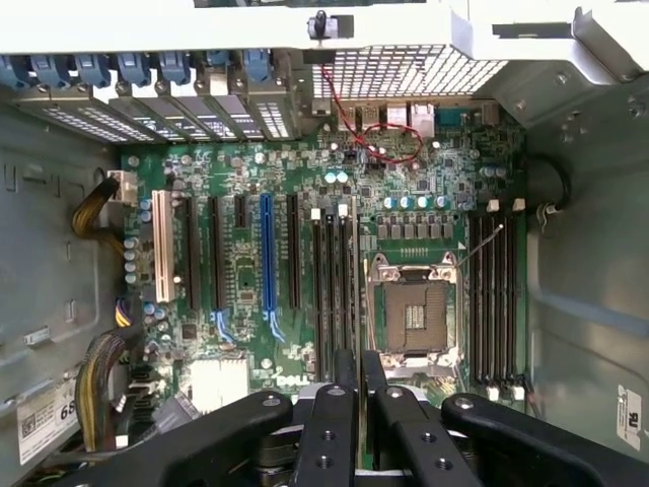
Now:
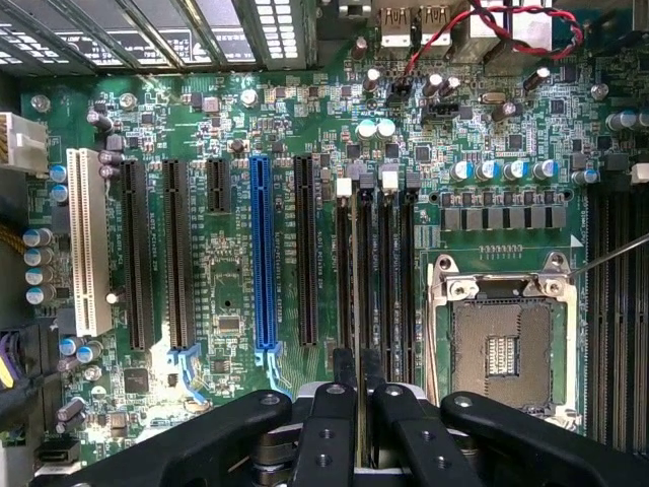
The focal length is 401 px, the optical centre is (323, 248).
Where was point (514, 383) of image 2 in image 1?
[423, 333]
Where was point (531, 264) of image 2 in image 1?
[433, 259]
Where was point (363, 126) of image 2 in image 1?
[328, 176]
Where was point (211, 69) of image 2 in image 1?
[236, 140]
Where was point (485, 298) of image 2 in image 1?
[404, 281]
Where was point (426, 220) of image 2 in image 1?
[368, 232]
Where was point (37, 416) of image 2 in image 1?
[133, 349]
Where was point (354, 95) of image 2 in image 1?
[323, 156]
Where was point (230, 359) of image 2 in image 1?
[247, 318]
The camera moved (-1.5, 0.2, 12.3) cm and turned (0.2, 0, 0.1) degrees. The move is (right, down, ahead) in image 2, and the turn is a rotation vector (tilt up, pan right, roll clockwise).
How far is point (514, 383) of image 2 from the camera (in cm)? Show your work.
In image 1: (423, 333)
Lens distortion: small
Corrected for the turn = (423, 333) rotated by (-0.2, 0, -0.1) degrees = (423, 334)
Parallax in x = 423 - 514 = -91 px
Pixels from centre = 423 - 323 = 100 px
Depth = (focal length * move right - pixels from centre * move ahead) / parallax = (401 * (-1.5) - 100 * 12.3) / (-91) = (-601.5 - 1230) / (-91) = -1831.5 / (-91) = 20.1 cm
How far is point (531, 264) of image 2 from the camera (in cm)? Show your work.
In image 1: (433, 259)
Lens distortion: small
Corrected for the turn = (433, 259) rotated by (-0.2, 0, -0.1) degrees = (433, 260)
Parallax in x = 433 - 531 = -98 px
Pixels from centre = 433 - 323 = 110 px
Depth = (focal length * move right - pixels from centre * move ahead) / parallax = (401 * (-1.5) - 110 * 12.3) / (-98) = (-601.5 - 1353) / (-98) = -1954.5 / (-98) = 19.9 cm
